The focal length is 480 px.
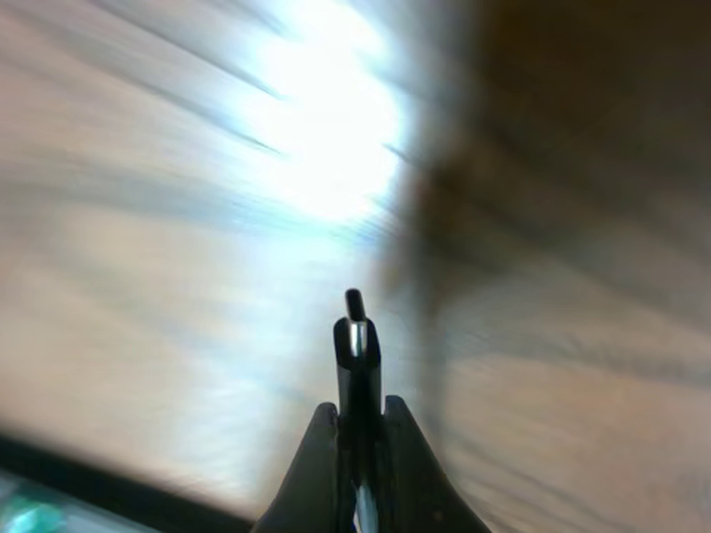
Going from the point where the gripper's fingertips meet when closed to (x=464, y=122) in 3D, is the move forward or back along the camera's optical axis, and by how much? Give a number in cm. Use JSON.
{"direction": "back", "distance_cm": 1.7}

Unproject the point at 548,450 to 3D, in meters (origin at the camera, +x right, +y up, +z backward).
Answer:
(0.054, -0.051, -0.134)

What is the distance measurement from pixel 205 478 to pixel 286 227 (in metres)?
0.164

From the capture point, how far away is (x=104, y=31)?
0.270 feet

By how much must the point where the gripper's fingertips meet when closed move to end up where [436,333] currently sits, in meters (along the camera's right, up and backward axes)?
(0.021, 0.019, -0.018)

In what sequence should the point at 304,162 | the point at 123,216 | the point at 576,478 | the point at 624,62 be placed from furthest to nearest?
1. the point at 576,478
2. the point at 123,216
3. the point at 304,162
4. the point at 624,62

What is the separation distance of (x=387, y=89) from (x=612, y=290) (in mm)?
57

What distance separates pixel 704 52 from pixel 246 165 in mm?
75

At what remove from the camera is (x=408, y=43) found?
7.2cm

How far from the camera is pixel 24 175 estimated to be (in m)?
0.112

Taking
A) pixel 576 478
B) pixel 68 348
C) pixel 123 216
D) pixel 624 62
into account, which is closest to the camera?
pixel 624 62

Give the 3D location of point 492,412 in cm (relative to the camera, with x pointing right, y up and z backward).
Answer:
(3.6, -3.9, -12.8)

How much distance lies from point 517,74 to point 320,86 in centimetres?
3.1

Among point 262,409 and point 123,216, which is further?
point 262,409

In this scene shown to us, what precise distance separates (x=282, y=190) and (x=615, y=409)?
9.3 centimetres

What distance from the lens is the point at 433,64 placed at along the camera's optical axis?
7.3 centimetres

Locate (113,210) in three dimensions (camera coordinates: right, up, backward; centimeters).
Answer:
(-5.8, 1.3, -11.3)

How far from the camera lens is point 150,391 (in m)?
0.172

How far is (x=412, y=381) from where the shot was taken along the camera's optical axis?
0.128 metres

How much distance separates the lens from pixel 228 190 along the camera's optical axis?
100mm

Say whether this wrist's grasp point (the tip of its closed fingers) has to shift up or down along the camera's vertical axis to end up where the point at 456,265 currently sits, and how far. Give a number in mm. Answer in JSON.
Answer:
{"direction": "up", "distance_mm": 34}

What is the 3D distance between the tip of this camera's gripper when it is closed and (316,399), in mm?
53

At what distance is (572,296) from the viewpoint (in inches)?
3.79

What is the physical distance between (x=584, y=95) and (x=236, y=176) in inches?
2.52

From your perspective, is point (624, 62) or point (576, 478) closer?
point (624, 62)

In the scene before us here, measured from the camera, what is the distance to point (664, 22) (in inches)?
2.46

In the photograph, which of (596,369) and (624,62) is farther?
(596,369)
